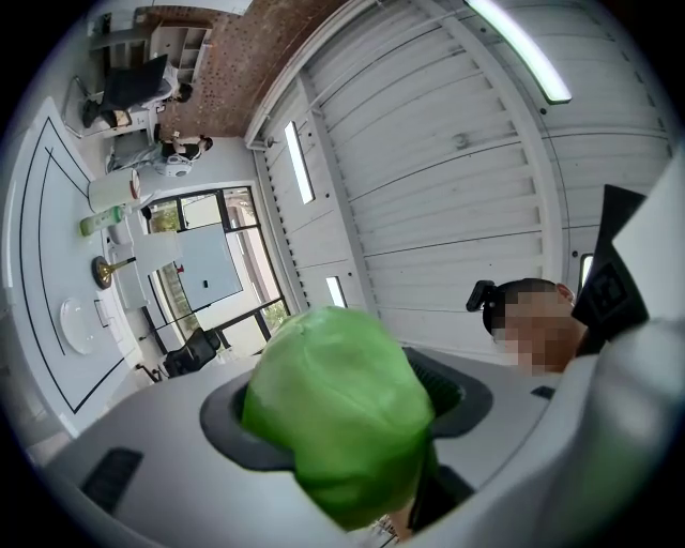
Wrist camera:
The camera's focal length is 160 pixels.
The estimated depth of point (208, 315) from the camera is 8.2 feet.
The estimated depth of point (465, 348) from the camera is 5.1 feet.
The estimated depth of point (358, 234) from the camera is 6.6 feet.
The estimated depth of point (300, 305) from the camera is 11.4 feet.
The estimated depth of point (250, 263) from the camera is 10.4 feet.
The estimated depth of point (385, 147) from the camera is 4.6 feet.
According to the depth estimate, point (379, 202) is 5.6 feet from the camera.
